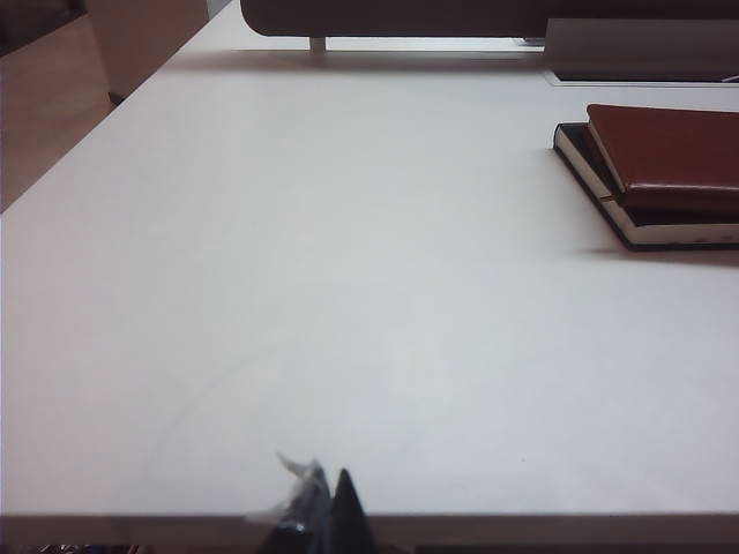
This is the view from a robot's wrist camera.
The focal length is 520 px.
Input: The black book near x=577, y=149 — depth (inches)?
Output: 17.7 inches
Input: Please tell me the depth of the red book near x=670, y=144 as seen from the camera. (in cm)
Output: 40.0 centimeters
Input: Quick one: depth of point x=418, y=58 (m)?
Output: 0.732 meters
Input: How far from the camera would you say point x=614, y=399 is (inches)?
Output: 10.4 inches
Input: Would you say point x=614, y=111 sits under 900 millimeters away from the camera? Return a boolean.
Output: true
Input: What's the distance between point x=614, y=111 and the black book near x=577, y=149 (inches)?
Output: 1.8 inches
